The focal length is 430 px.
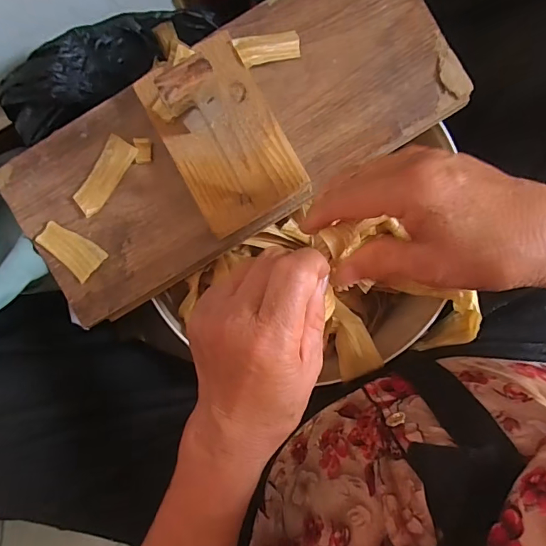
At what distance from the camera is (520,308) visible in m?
0.38

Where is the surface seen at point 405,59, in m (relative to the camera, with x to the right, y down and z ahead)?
(0.112, -0.181, 0.362)

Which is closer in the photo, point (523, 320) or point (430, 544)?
point (430, 544)

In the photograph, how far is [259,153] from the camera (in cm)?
34.6

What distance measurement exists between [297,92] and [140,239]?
0.606ft

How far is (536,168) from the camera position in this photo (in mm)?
369

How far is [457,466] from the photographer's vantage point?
23.5 cm

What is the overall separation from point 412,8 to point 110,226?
315 mm

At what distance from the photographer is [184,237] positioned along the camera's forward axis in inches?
14.58

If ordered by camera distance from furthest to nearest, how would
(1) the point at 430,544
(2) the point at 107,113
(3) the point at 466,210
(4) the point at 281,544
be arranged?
(2) the point at 107,113 > (4) the point at 281,544 > (1) the point at 430,544 > (3) the point at 466,210

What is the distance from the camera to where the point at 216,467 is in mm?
240

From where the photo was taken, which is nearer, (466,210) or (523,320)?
(466,210)

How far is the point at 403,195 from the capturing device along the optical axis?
216 mm

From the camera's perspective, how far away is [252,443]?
0.777 feet

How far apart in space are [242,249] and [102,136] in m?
0.17

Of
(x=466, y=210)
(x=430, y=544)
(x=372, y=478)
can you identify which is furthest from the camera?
(x=372, y=478)

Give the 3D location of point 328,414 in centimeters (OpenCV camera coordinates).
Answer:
(4.6, 11.7, 35.3)

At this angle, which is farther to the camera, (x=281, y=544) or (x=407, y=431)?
(x=281, y=544)

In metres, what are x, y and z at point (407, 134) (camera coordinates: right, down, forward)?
(0.116, -0.119, 0.366)

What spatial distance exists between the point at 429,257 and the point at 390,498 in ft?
0.50

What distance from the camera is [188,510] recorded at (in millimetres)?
247

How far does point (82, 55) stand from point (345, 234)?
345 mm

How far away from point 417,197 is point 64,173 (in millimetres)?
302
